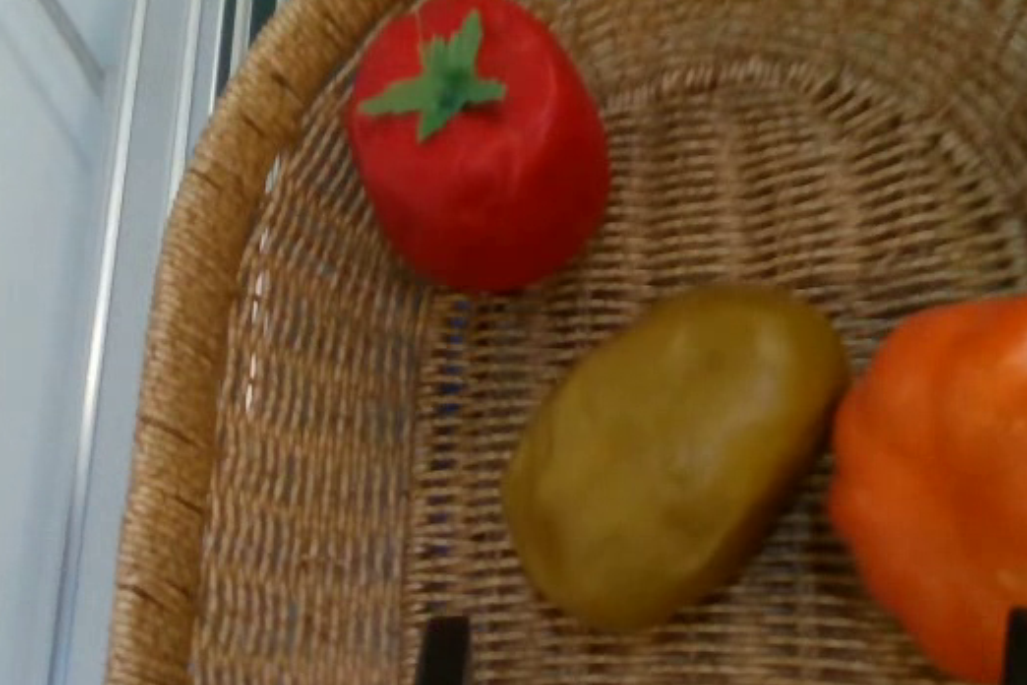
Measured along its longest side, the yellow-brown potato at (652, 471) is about 9 cm.
